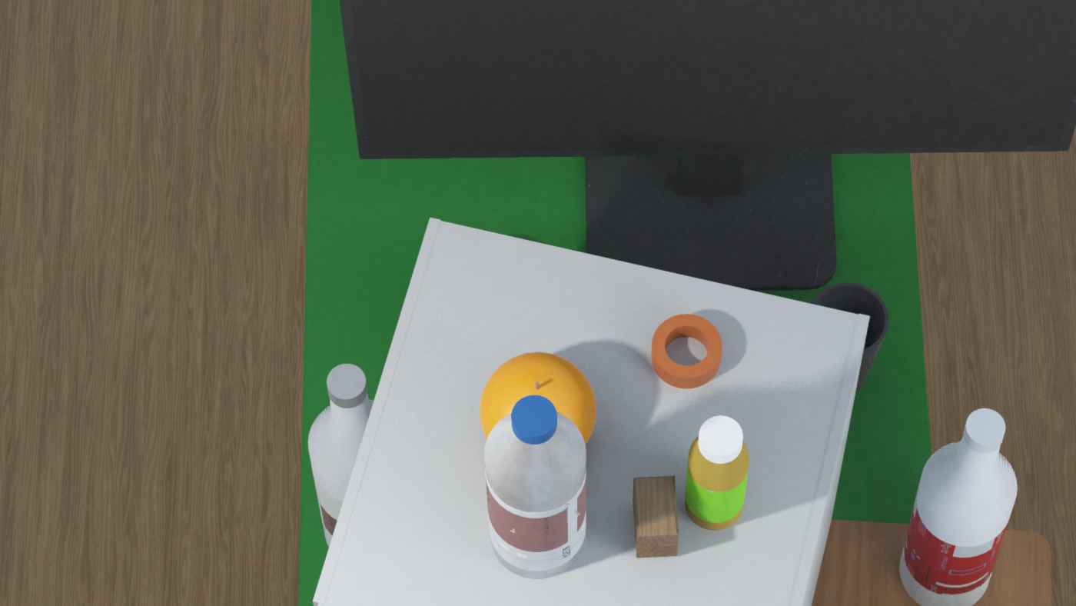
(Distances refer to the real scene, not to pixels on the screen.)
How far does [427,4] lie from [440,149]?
23.8 cm

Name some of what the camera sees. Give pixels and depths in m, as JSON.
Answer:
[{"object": "block", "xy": [655, 517], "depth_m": 2.234}, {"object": "monitor", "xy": [710, 106], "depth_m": 2.677}]

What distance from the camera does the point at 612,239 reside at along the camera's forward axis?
282.4 cm

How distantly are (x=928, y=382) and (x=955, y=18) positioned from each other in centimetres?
124.7

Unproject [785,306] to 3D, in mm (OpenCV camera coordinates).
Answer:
(182, 3, 2353)

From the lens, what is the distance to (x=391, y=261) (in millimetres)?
2828

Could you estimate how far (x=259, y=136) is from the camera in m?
3.90

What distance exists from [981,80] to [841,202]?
9.74 inches

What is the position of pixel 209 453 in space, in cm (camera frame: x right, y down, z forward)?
(-38.2, 17.5, 372.1)

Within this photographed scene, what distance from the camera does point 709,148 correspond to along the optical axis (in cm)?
274.3

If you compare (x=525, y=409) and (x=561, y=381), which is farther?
(x=561, y=381)

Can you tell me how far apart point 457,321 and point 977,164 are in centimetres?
164.6

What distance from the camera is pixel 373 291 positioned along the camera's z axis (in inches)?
110.82

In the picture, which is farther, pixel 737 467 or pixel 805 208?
pixel 805 208

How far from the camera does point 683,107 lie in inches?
105.42

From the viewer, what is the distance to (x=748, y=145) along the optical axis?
2.74 meters

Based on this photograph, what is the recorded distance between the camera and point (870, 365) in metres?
2.72

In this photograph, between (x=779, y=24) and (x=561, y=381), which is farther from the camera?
(x=779, y=24)
